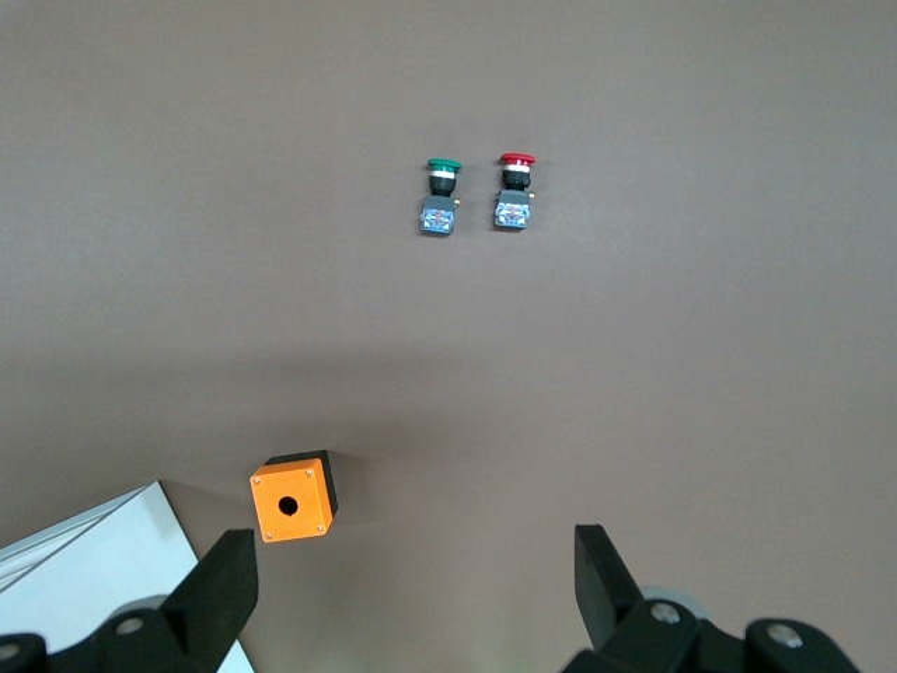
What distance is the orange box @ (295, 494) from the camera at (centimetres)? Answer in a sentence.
The orange box @ (295, 494) is at a depth of 59.1 cm.
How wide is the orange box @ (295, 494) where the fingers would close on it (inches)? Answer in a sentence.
To fit around the orange box @ (295, 494), the fingers should spread 3.3 in.
